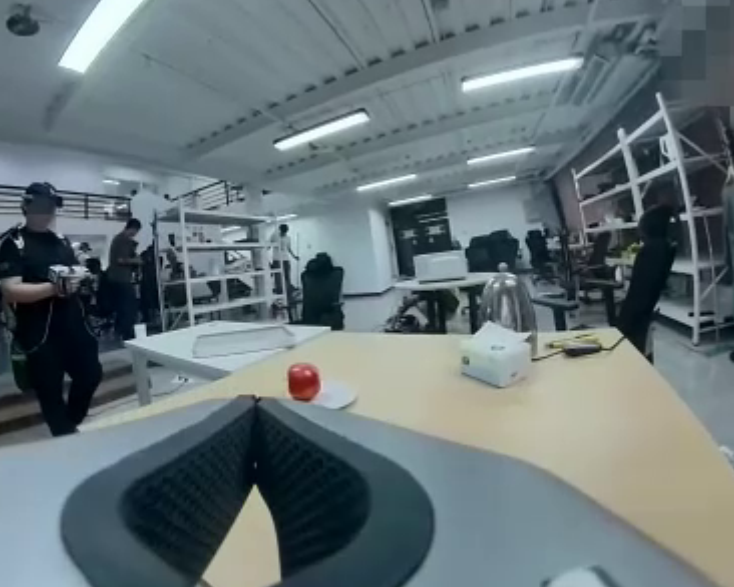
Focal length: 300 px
Compute the norm of the vector from pixel 281,113 to the apple @ 303,381. Reply in plain English.
=> About 322 cm apart.
Would you say pixel 281,113 sits under 220 cm away from the camera?
=> Nope.
Report the depth value at the apple @ 303,381. Reply in plain English.
=> Close to 62 cm.
Which is nearer to the camera, would you say: pixel 482,101 or pixel 253,99? Reply in plain English.
=> pixel 253,99
between pixel 402,115 and pixel 61,59 which is further from camera
Reply in plain English.
=> The farther one is pixel 402,115.
